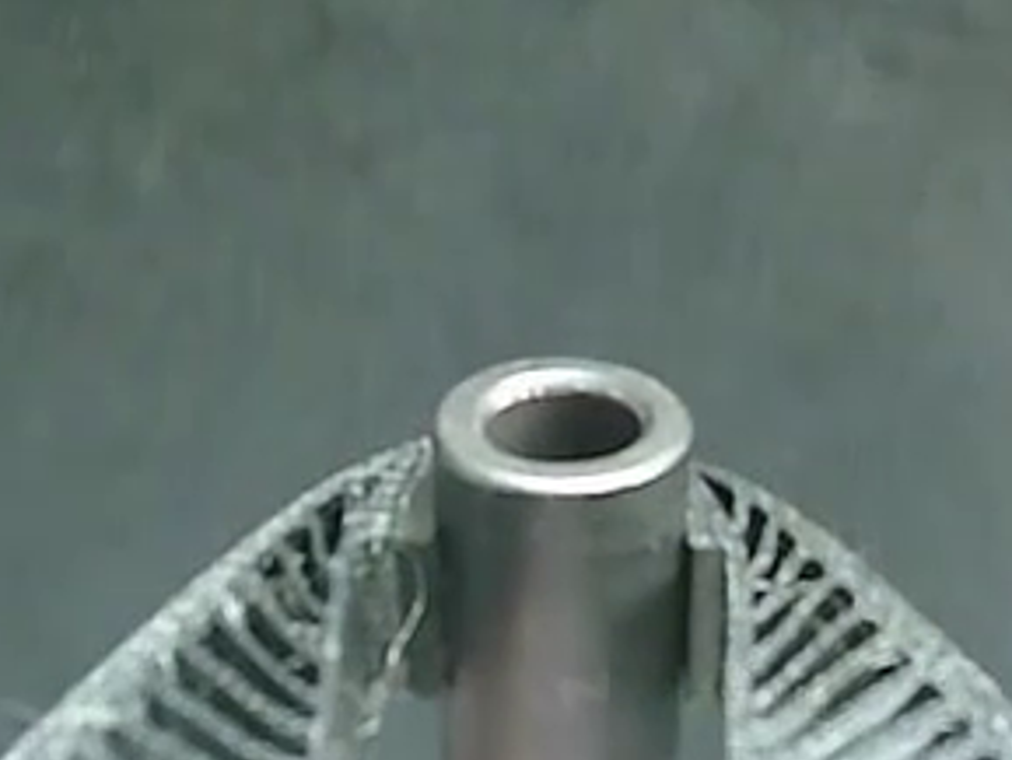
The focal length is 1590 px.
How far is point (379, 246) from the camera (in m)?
0.28
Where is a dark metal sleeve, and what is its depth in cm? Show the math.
Location: (558, 639)
Opposite edges: (430, 610), (688, 633)
Size in the image = √((688 - 430)² + (633 - 610)²) = 259 px
True size ≈ 2.0 cm
Depth = focal length · true size / size in the image = 1590 · 2.0 / 259 = 12.3 cm
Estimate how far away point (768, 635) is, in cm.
10.9
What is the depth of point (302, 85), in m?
0.28
